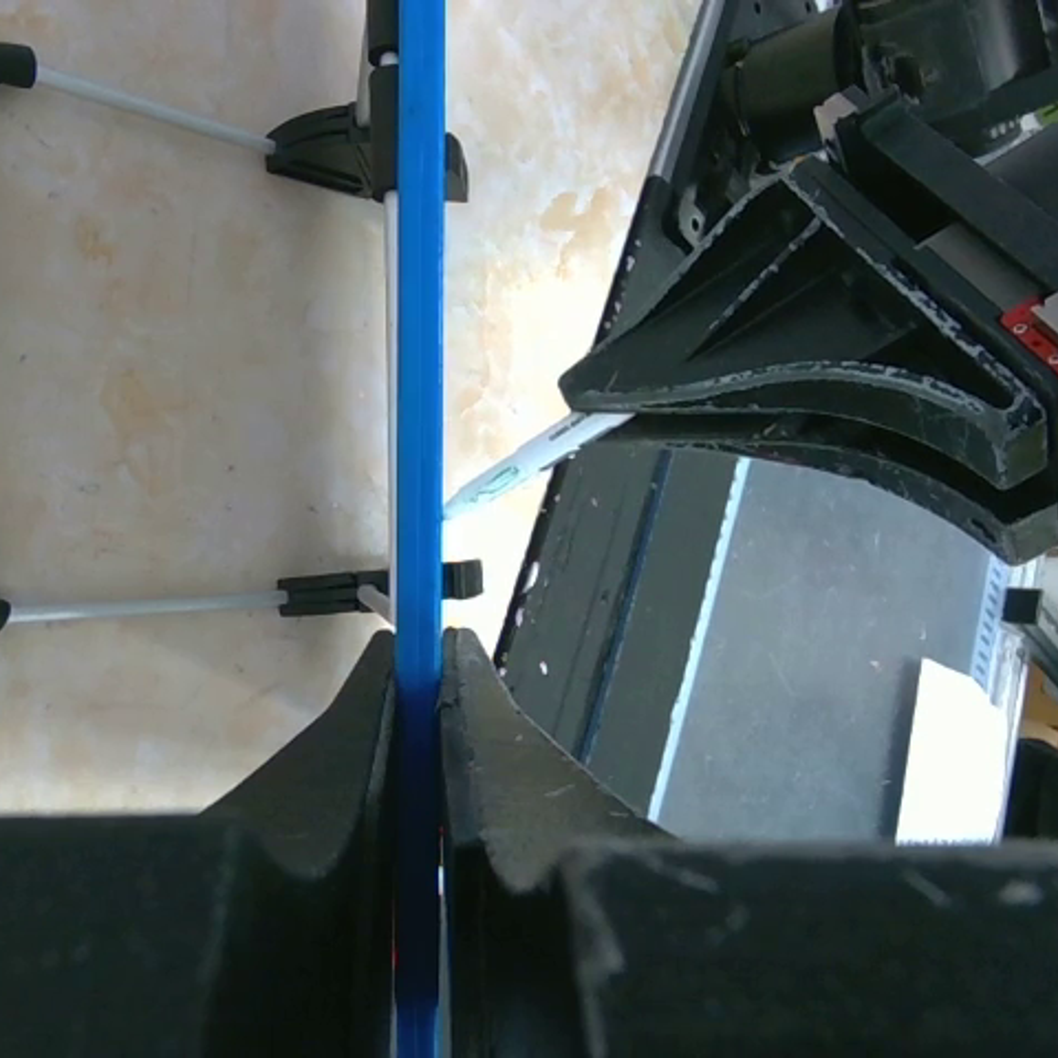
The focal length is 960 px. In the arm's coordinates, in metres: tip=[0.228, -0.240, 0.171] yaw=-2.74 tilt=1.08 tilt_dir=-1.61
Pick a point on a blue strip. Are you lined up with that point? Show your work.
Blue strip: at (424, 662)
Where the gripper would land if lowered vertically: (76, 617)
Gap right in the picture ≈ -0.020 m, ignoring height (the point only appears right of the landing spot because of the viewpoint)
Gap up in the picture ≈ 0.002 m
Picture right, in the arm's axes = (cos(yaw), sin(yaw)) = (cos(-2.74), sin(-2.74)) = (-0.920, -0.391)
Picture up, in the arm's axes = (-sin(yaw), cos(yaw)) = (0.391, -0.920)
Move = gap right × picture right + gap up × picture up = -0.020 × (-0.920, -0.391) + 0.002 × (0.391, -0.920) = (0.019, 0.006) m
Target = tip + move = (0.228, -0.240) + (0.019, 0.006) = (0.247, -0.234) m
Distance to move = √(0.019² + 0.006²) = 0.01992 m
Lined up (within 0.02 m)? 0.01992 < 0.02, so yes
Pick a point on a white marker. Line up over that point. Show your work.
White marker: at (580, 428)
Where the gripper would land if lowered vertically: (76, 617)
Gap right in the picture ≈ 0.109 m
Gap up in the picture ≈ 0.055 m
Picture right, in the arm's axes = (cos(yaw), sin(yaw)) = (cos(-2.74), sin(-2.74)) = (-0.920, -0.391)
Picture up, in the arm's axes = (-sin(yaw), cos(yaw)) = (0.391, -0.920)
Move = gap right × picture right + gap up × picture up = 0.109 × (-0.920, -0.391) + 0.055 × (0.391, -0.920) = (-0.079, -0.093) m
Target = tip + move = (0.228, -0.240) + (-0.079, -0.093) = (0.149, -0.333) m
Distance to move = √((-0.079)² + (-0.093)²) = 0.122 m
Lined up to begin with (within 0.02 m)? 0.122 ≥ 0.02, so no
